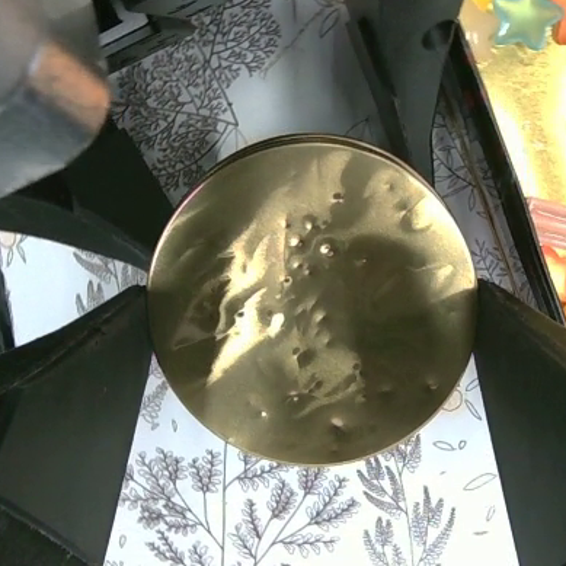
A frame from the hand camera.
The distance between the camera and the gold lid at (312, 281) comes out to 0.138 m.
